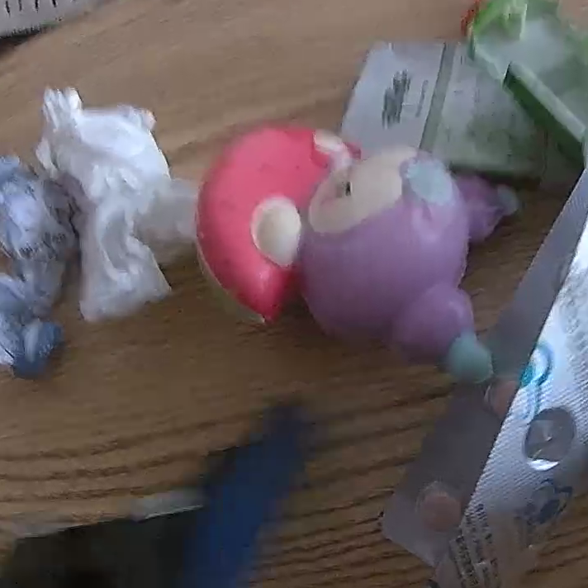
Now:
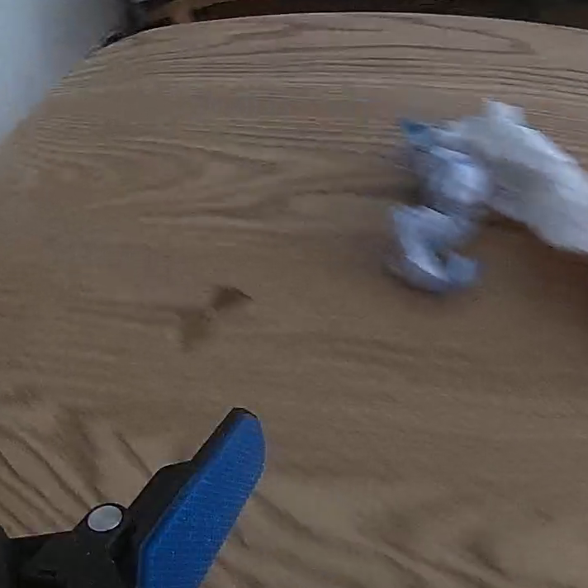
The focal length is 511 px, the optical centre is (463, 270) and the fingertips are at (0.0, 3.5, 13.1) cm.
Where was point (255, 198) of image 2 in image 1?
out of view
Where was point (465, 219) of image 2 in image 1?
[30, 269]
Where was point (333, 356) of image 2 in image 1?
out of view
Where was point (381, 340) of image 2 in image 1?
[6, 456]
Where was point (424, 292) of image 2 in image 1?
[24, 378]
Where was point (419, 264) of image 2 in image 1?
out of view
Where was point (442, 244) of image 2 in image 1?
[19, 312]
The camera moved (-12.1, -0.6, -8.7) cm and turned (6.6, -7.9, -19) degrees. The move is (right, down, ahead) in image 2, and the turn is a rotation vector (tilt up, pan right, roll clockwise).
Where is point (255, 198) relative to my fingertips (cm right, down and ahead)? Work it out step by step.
Same point in image 1: out of view, so can't triangulate
Depth: about 26.4 cm
Right of the camera: about -11.5 cm
Down from the camera: about -4.0 cm
From the fingertips = (right, down, depth) - fingertips = (-11.5, -4.0, 26.4) - (0.0, 3.5, 13.1) = (-11.5, -7.5, 13.3) cm
Between the fingers? no
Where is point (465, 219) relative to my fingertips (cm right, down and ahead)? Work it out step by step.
Same point in image 1: (30, 269)
Lens distortion: too large to triangulate
Depth: about 23.9 cm
Right of the camera = (x - centre x) * depth / focal length = (465 - 463) * 23.9 / 511 = 0.1 cm
Down from the camera = (y - centre y) * depth / focal length = (219 - 270) * 23.9 / 511 = -2.4 cm
From the fingertips = (right, down, depth) - fingertips = (0.1, -2.4, 23.9) - (0.0, 3.5, 13.1) = (0.1, -5.9, 10.8) cm
Between the fingers? no
